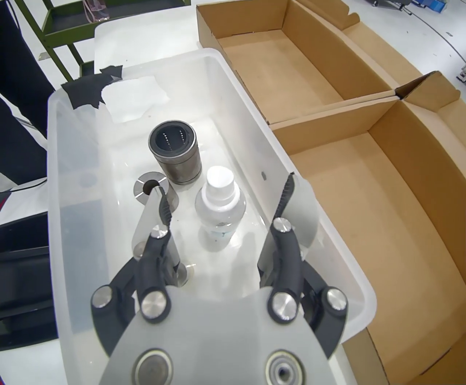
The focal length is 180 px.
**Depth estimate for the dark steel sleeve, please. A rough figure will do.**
Looking through the camera, the dark steel sleeve is about 178 millimetres away.

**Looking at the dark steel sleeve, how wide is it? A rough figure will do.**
Side to side, the width of the dark steel sleeve is about 47 millimetres.

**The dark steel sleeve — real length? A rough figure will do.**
The estimate for the length of the dark steel sleeve is 78 millimetres.

